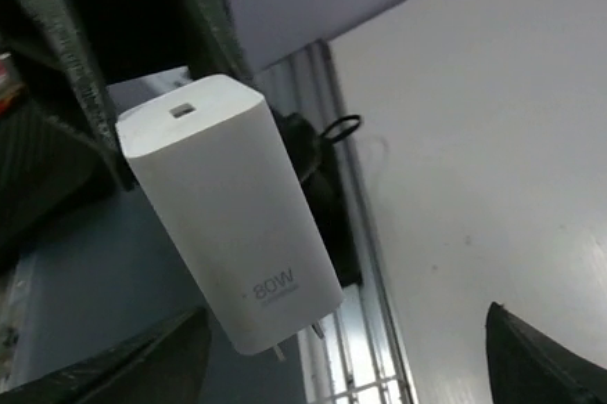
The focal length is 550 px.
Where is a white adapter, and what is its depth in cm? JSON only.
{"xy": [204, 150], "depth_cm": 11.6}
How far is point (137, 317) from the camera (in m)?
0.647
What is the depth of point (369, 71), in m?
0.685
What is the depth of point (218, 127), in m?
0.115
